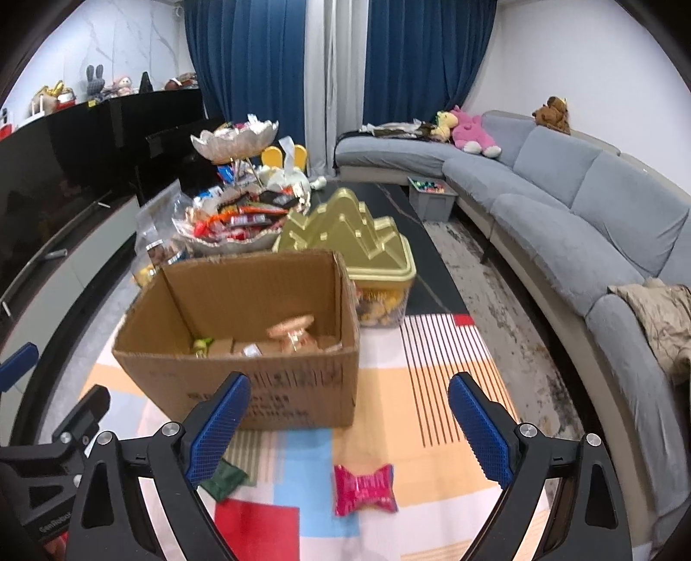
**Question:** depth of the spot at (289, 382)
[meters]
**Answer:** 0.203 metres

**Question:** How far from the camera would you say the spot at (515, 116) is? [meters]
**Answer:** 1.593 metres

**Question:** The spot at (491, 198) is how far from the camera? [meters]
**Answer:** 1.071 metres

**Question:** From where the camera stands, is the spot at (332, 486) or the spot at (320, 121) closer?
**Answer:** The spot at (332, 486)

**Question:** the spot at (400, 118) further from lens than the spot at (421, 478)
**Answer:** Yes

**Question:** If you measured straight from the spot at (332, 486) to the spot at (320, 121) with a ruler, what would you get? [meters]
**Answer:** 2.586 metres

